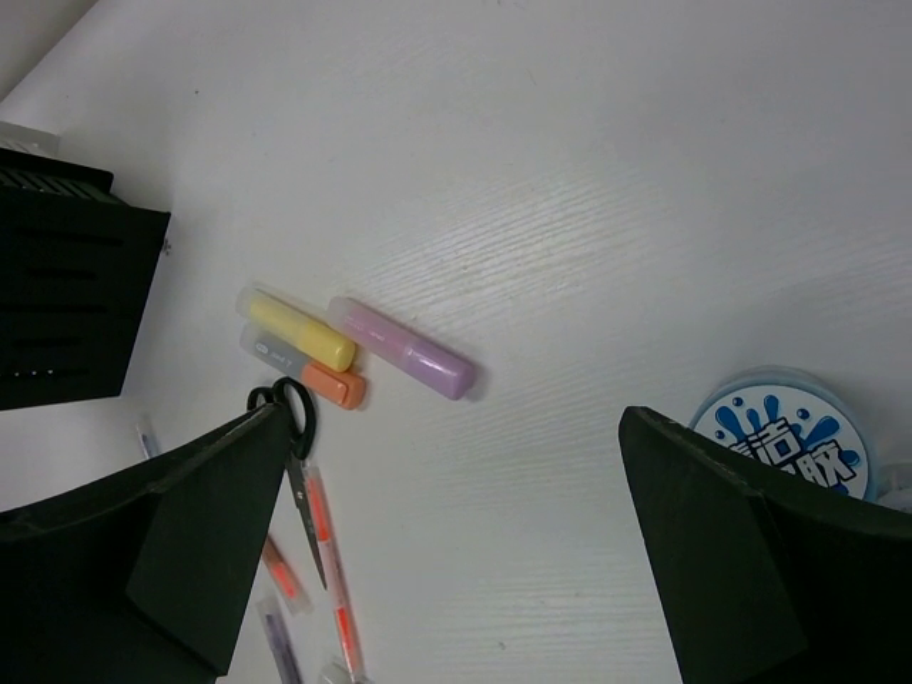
Prompt: Someone facing the camera is told to glance toward the yellow highlighter @ 277,317. With 12 o'clock straight ahead, should they glance nearer 3 o'clock or 9 o'clock?
Response: 3 o'clock

Prompt: If a robot that mixes up left and right were told to grab the one on the right in this view, which of the pink highlighter @ 448,374 or the yellow highlighter @ 277,317 would it grab?
Response: the yellow highlighter

